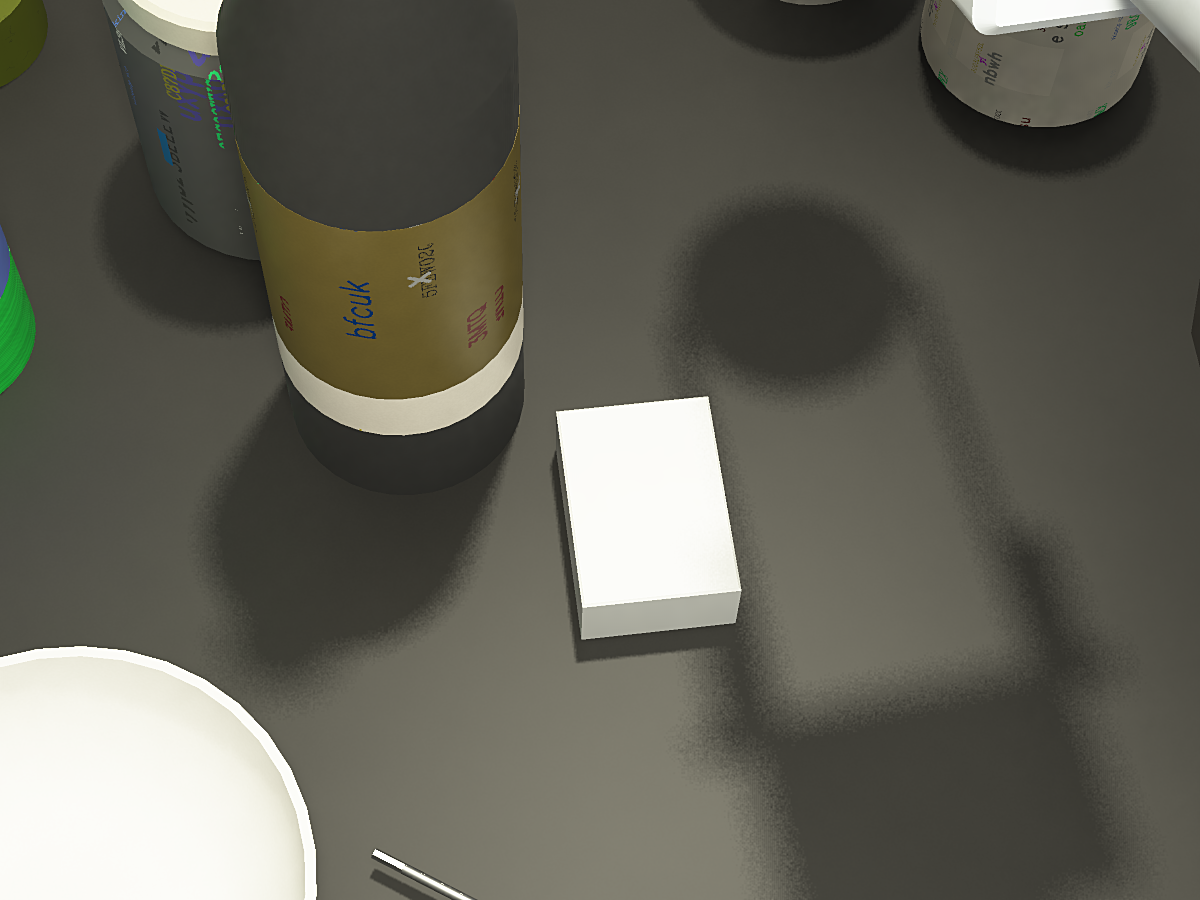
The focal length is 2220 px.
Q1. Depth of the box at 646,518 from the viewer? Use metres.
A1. Approximately 0.675 m.

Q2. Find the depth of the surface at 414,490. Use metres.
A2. Maybe 0.703 m.

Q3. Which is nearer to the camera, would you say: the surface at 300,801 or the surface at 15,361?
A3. The surface at 300,801 is closer.

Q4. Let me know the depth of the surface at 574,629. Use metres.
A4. 0.685 m.

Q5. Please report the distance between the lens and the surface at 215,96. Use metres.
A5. It's 0.661 m away.

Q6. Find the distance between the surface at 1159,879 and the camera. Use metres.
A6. That's 0.651 m.

